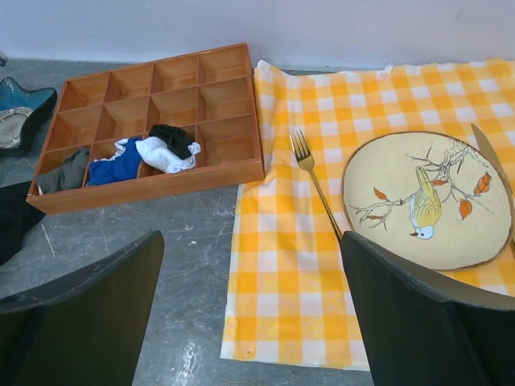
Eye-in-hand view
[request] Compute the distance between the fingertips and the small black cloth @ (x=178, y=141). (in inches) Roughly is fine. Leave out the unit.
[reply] 13
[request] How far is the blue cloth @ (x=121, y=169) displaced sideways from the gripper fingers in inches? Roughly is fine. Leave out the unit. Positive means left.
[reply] +7
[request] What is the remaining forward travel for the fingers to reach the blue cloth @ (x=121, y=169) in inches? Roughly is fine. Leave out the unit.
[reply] 9
